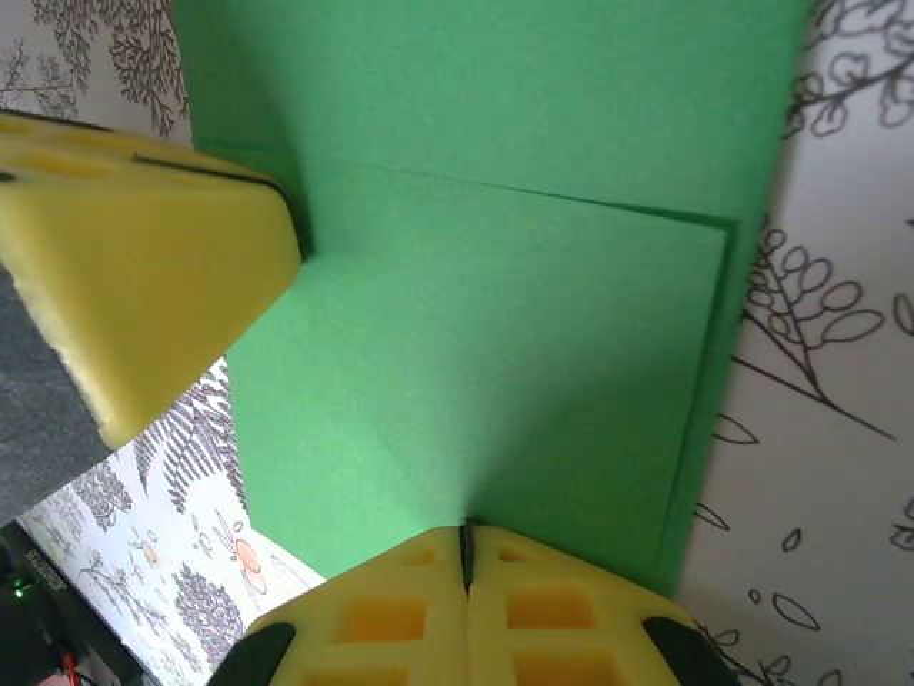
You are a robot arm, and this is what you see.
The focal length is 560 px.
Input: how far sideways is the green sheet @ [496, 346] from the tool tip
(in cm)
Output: Right 0.4 centimeters
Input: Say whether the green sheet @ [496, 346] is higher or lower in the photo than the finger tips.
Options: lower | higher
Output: higher
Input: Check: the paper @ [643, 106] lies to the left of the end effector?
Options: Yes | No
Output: No
